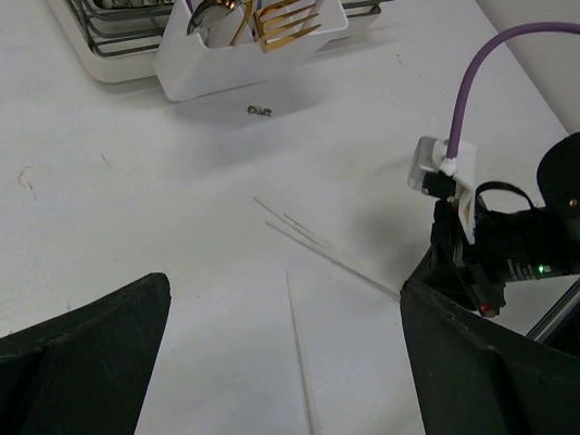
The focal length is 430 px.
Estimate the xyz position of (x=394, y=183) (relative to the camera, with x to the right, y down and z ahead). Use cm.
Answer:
(12.9, -4.1, 52.3)

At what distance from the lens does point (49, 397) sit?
3.18 inches

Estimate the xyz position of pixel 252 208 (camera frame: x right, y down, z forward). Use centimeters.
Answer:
(-3.7, -0.8, 43.0)

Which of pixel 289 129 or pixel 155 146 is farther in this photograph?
pixel 289 129

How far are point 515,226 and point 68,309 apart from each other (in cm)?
35.2

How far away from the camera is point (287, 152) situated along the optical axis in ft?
1.563

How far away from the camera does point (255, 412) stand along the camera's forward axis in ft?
1.156

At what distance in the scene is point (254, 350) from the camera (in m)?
0.373

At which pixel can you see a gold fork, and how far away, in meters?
[284,22], 0.298 meters

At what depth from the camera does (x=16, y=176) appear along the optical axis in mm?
354

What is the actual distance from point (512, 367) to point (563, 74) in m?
0.833

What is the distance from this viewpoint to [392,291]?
0.458 meters

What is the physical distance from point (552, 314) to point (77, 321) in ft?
1.975

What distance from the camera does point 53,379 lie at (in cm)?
8.2

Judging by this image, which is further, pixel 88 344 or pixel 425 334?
pixel 425 334

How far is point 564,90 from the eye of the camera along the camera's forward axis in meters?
0.735

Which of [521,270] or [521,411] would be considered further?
[521,270]

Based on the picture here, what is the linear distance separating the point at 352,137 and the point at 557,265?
27.9 cm
